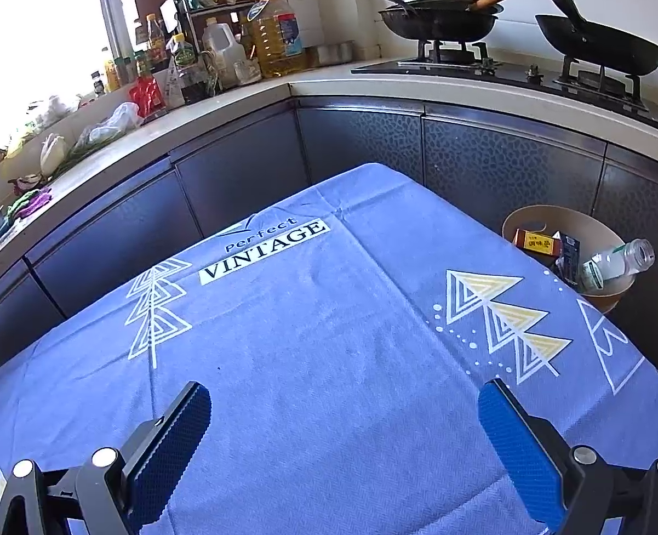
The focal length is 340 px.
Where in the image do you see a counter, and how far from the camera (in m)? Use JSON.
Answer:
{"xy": [341, 80], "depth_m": 0.708}

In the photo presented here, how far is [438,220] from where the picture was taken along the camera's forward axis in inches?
15.61

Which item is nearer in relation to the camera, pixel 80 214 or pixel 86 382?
pixel 86 382

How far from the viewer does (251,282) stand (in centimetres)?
37.7

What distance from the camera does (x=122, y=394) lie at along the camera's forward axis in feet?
0.929

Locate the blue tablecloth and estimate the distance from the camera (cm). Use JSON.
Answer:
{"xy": [319, 352], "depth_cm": 29.0}

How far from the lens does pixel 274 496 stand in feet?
0.657

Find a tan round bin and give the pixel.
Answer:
[610,294]

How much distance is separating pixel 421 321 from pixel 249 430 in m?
0.176

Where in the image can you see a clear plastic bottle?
(615, 261)

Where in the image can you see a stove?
[505,70]

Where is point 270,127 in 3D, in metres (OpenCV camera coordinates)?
(-0.158, -0.375, 0.844)

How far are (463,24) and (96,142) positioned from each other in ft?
3.512

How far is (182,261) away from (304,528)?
0.374 m

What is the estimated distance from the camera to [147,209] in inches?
26.03

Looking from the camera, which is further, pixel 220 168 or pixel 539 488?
pixel 220 168

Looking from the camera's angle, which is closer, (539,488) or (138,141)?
(539,488)

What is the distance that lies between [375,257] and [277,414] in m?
0.197

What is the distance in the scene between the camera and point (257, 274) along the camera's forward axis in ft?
1.261

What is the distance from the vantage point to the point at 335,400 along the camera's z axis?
252 millimetres

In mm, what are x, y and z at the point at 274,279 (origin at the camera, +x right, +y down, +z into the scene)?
(-60, 13, 373)

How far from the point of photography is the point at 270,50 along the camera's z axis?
93.8 cm
